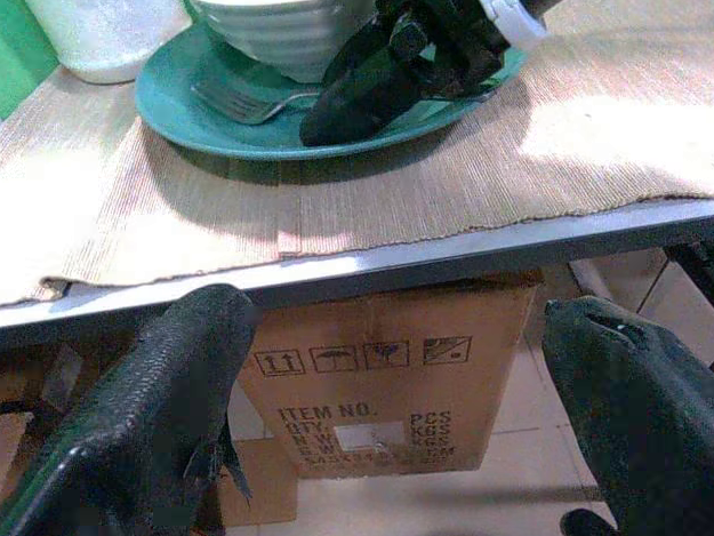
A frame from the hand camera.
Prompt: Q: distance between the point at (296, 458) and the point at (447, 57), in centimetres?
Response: ~68.5 centimetres

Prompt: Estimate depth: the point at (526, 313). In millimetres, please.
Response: ~445 millimetres

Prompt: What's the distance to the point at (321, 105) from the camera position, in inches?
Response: ~8.9 inches

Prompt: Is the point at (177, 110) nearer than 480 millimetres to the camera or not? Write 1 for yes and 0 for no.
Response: 1

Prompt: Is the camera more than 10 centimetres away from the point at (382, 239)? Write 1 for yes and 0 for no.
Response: 1

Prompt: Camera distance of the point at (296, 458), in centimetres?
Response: ~74.0 centimetres

